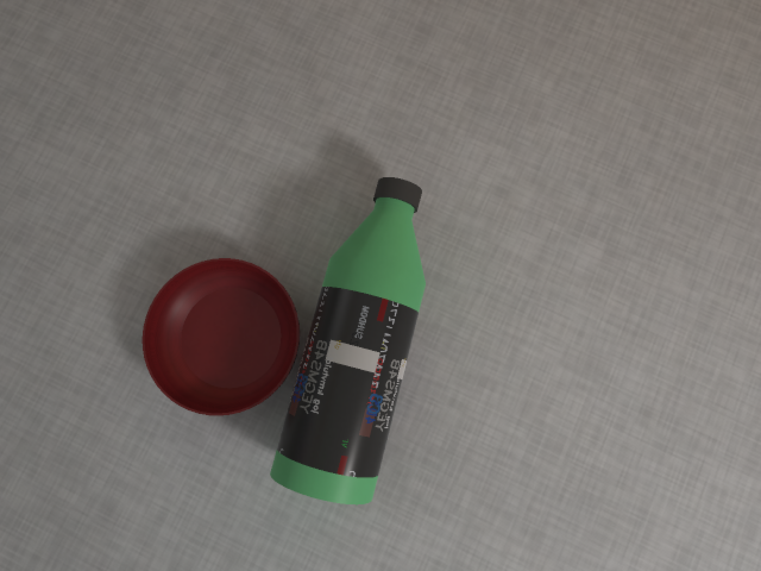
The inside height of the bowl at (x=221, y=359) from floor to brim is 0.9 inches.
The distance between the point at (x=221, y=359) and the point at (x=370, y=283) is 4.9 inches.
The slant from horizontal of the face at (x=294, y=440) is 40°.
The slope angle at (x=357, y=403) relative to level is 18°.
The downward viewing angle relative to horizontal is 81°.
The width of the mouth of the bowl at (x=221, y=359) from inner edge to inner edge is 3.8 inches.
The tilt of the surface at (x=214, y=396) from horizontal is 39°.
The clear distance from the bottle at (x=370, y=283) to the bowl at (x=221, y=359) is 0.2 inches.
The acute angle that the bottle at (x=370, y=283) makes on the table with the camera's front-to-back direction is 17°.
